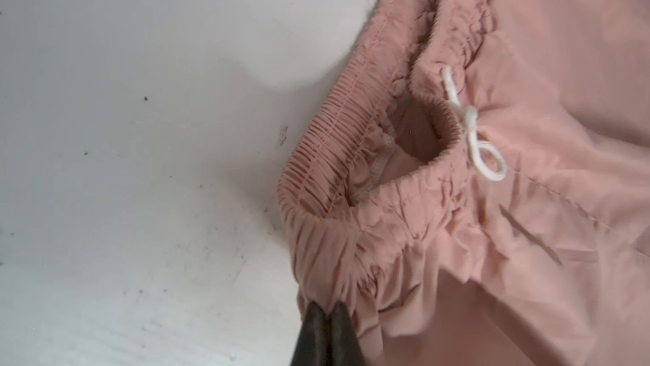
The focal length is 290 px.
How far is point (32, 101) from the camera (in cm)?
11.4
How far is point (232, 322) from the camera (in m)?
0.136
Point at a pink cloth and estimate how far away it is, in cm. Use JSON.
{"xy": [519, 290], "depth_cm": 18.6}
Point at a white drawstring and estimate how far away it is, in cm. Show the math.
Location: (468, 114)
Opposite edges: (442, 77), (499, 180)
Apparent size = sqrt((499 - 442)^2 + (180 - 77)^2) = 118 px
Real size: about 7.3 cm
Distance = focal length * real size / apparent size = 290 * 7.3 / 118 = 17.9 cm
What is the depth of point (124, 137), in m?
0.126
